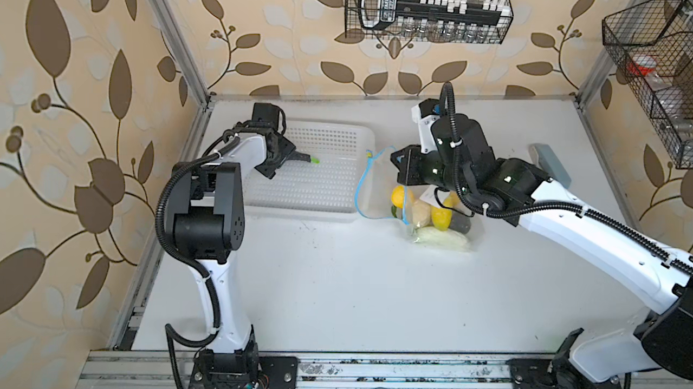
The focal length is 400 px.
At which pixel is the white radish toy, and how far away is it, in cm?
(451, 240), 89.2 cm
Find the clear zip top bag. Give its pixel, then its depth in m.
(433, 218), 0.889 m
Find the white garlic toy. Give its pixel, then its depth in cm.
(421, 215), 89.4 cm
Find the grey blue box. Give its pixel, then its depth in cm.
(544, 157), 102.4 cm
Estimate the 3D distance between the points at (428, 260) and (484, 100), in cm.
55.8
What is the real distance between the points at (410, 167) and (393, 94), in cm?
64.1
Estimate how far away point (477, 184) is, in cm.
56.6
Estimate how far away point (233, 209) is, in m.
0.559
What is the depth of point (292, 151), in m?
0.956
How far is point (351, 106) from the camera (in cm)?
122.2
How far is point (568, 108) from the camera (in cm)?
122.3
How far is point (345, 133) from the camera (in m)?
1.031
